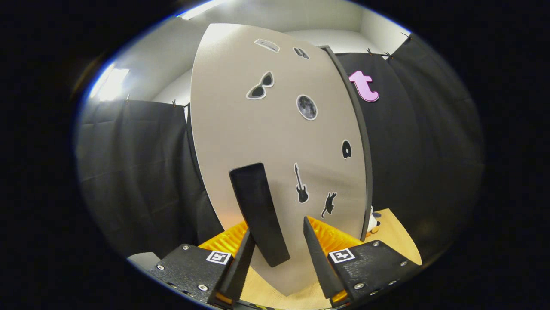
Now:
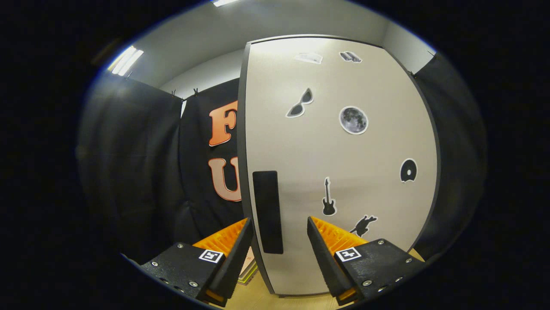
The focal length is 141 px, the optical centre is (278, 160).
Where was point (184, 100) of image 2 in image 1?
[185, 106]
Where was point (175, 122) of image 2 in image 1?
[183, 127]
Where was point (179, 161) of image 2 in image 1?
[190, 162]
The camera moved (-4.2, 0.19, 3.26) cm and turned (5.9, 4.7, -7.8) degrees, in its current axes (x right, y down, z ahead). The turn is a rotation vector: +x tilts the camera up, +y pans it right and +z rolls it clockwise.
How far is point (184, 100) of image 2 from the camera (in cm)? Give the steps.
In image 1: (185, 106)
Lens distortion: too large to triangulate
Estimated depth ~ 98.0 cm
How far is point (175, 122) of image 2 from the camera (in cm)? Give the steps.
In image 1: (183, 127)
Lens distortion: too large to triangulate
Estimated depth ~ 89.7 cm
